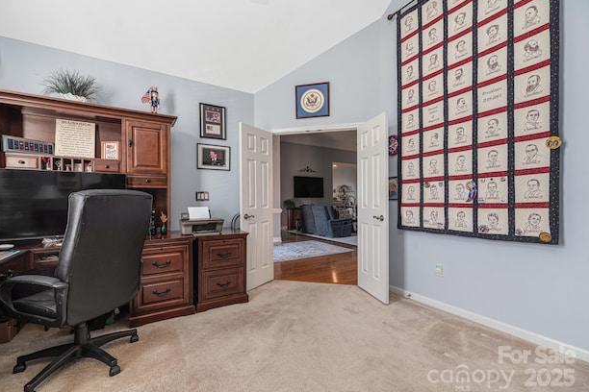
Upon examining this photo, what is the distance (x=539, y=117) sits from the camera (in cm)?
199

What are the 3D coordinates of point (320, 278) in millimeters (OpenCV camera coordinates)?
(348, 1140, 3622)

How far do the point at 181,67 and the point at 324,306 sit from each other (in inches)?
127

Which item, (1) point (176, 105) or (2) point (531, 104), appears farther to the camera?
(1) point (176, 105)

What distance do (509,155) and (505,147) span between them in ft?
0.24

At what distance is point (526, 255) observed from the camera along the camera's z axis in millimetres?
2098

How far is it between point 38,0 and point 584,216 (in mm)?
4685

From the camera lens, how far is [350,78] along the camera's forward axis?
3.42 meters

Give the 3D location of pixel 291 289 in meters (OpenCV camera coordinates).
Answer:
(-0.05, 1.14, 3.18)

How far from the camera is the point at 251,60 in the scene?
3.36 meters

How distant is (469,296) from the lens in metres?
2.43

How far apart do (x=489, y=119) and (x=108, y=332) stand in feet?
12.1

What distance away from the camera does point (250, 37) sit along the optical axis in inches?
121

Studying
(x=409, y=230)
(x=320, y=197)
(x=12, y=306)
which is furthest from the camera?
(x=320, y=197)

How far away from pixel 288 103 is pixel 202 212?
6.42 ft

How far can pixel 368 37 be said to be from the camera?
3304mm

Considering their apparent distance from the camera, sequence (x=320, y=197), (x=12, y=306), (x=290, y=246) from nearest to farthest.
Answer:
(x=12, y=306)
(x=290, y=246)
(x=320, y=197)

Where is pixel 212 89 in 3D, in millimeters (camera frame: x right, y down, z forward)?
(-1098, -1410, 3468)

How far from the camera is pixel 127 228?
1.63m

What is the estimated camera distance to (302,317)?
2438mm

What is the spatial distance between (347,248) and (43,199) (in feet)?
15.7

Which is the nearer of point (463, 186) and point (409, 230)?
point (463, 186)

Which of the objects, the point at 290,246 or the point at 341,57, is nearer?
the point at 341,57
